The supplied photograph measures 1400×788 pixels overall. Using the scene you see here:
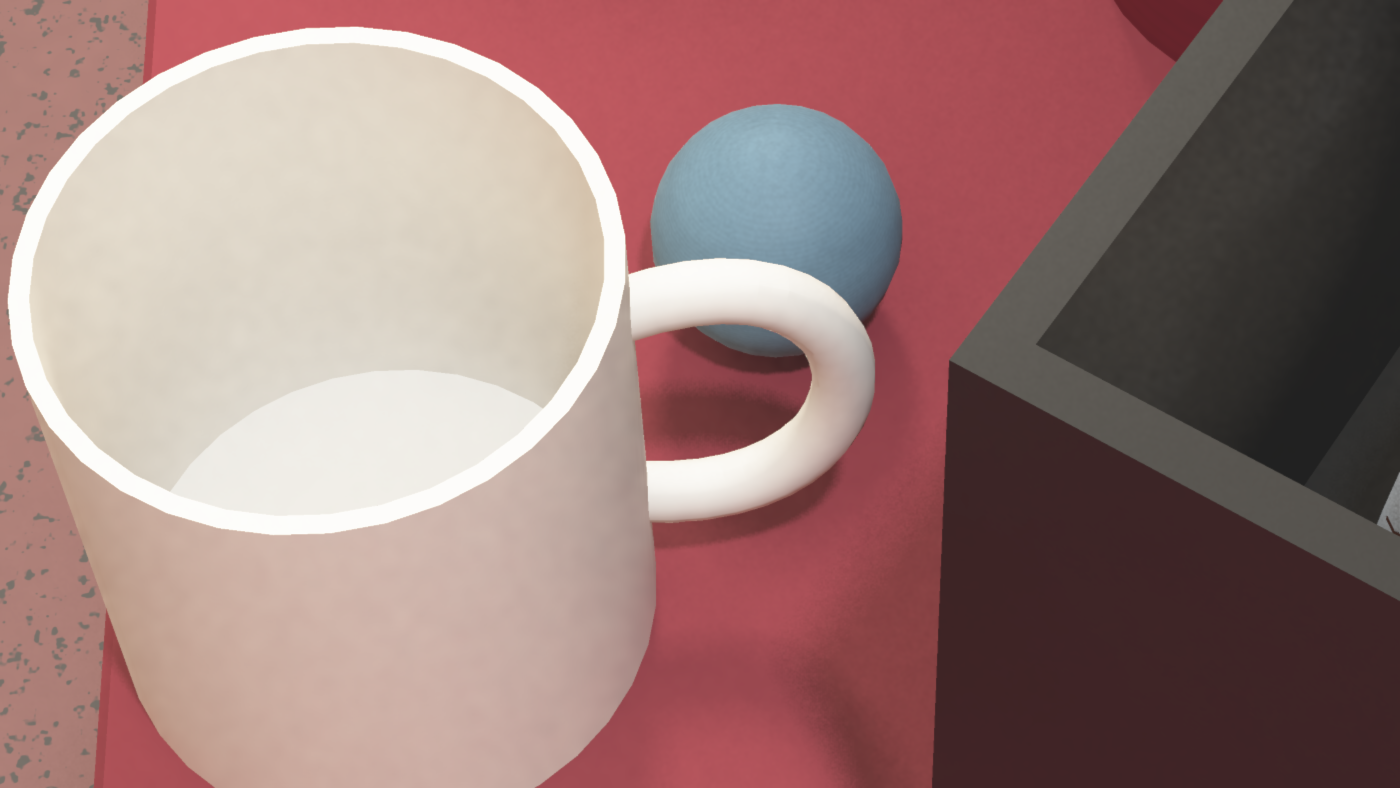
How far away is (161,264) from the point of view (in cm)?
55.4

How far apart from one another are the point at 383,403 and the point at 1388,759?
0.776 feet

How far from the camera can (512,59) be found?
64.6cm

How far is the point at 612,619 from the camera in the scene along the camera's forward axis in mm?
550

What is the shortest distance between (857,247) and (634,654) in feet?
0.25

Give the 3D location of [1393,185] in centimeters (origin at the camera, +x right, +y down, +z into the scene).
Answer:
(10.5, -3.2, 53.3)

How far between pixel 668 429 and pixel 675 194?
4.2 cm

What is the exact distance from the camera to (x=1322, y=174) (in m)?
0.49

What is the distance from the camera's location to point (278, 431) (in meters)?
0.60

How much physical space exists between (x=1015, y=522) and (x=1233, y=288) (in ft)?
0.23

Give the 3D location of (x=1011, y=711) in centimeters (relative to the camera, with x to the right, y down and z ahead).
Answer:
(4.1, 4.2, 46.1)

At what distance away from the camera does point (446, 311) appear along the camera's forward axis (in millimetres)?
587

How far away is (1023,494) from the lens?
41.6 cm

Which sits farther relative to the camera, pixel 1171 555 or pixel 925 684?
pixel 925 684

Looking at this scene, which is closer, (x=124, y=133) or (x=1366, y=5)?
(x=1366, y=5)

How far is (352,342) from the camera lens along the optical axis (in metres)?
0.60

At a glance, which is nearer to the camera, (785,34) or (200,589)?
(200,589)
